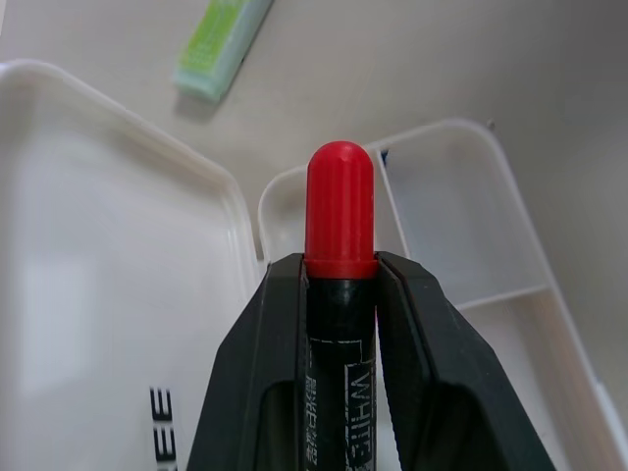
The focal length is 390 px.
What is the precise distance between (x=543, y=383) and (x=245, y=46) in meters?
0.224

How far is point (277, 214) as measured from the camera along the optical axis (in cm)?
19.0

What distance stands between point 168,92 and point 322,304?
204 mm

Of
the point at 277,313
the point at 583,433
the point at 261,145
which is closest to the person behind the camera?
the point at 277,313

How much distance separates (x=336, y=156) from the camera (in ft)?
0.313

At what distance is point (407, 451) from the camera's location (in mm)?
71

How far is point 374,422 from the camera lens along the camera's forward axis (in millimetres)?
94

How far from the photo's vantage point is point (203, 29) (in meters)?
0.230

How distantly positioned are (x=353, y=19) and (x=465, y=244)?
0.139 metres

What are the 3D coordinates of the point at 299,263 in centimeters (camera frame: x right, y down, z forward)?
(-0.3, 0.6, 9.2)

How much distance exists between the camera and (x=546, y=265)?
0.145m

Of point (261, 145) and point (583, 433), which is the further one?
point (261, 145)

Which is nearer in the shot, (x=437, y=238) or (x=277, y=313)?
(x=277, y=313)

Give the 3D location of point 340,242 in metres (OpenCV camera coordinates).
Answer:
(0.006, 0.001, 0.091)

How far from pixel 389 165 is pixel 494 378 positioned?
129 mm

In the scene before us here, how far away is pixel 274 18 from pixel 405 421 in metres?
0.230

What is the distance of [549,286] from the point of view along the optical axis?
0.472 feet

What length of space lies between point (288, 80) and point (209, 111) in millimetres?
50

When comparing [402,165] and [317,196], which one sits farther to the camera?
[402,165]

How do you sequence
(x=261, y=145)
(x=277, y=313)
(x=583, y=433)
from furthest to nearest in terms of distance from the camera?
(x=261, y=145) > (x=583, y=433) > (x=277, y=313)

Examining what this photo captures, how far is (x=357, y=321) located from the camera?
0.089 metres

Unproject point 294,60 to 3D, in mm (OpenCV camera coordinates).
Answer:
(-10, -99, 214)

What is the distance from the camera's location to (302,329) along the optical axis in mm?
68
